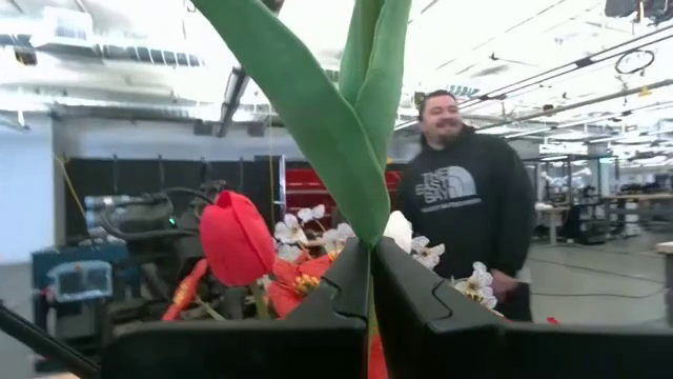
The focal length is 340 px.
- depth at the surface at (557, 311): 3.2 m.
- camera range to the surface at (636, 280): 4.0 m.
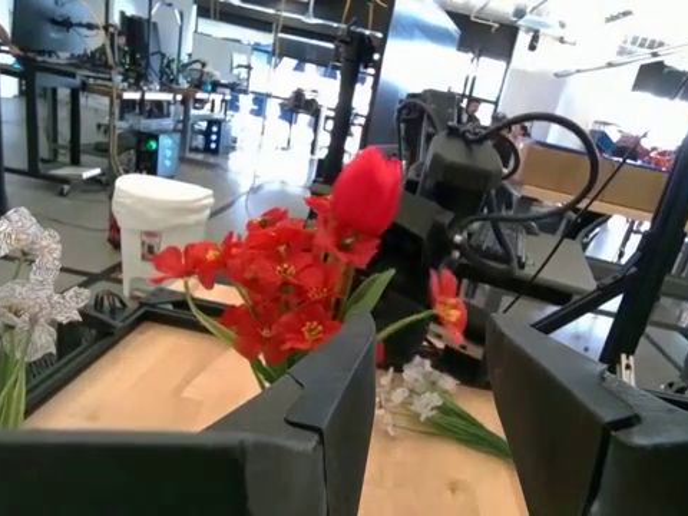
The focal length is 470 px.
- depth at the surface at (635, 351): 0.7 m.
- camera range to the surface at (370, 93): 1.1 m.
